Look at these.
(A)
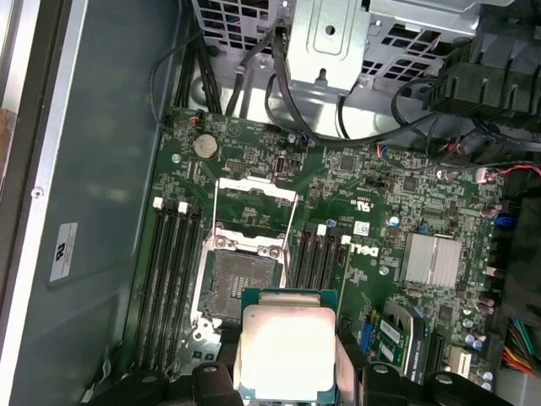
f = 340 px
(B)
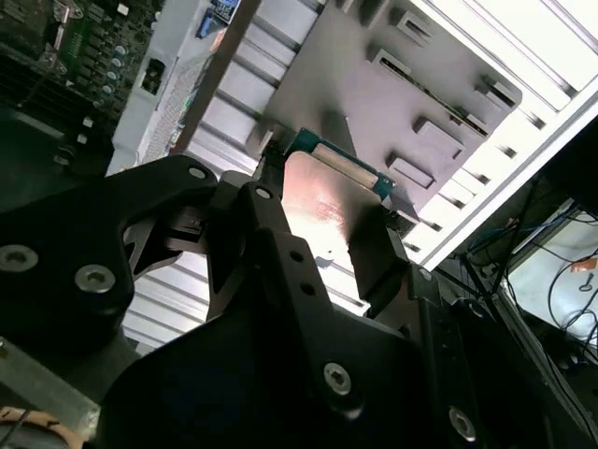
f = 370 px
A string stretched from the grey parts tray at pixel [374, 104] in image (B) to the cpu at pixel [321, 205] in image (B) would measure 26.8 centimeters.
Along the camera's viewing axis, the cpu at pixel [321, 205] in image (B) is 14.8 centimeters out.
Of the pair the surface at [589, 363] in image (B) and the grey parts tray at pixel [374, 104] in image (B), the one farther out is the surface at [589, 363] in image (B).
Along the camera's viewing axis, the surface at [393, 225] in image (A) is 28.8 centimeters out.
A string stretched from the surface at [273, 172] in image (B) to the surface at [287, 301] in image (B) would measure 6.3 centimeters.
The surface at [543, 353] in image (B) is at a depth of 118.6 centimeters.
